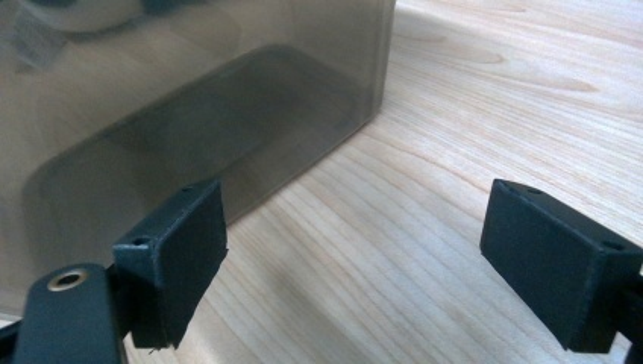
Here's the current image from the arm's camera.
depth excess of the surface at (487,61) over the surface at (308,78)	6.6 cm
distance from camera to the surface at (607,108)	16.7 cm
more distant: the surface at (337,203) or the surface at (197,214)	the surface at (337,203)
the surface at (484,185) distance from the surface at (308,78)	9.2 cm
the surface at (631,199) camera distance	13.6 cm
